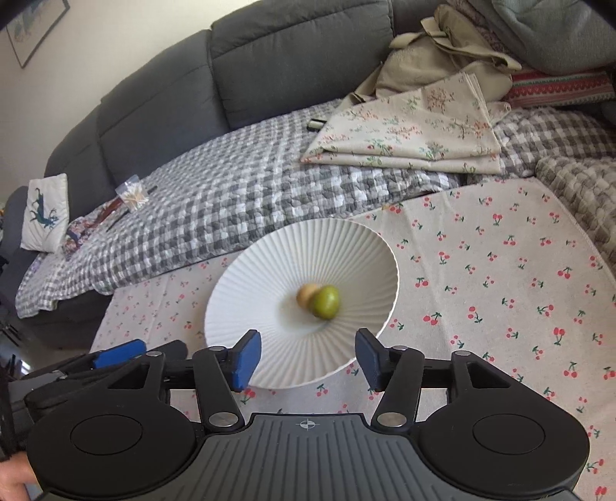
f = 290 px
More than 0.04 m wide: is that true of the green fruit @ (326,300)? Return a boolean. False
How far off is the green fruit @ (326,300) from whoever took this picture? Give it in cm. 28.7 cm
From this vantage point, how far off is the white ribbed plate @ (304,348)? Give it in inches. 10.4 in
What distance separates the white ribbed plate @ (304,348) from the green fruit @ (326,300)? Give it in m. 0.054 m
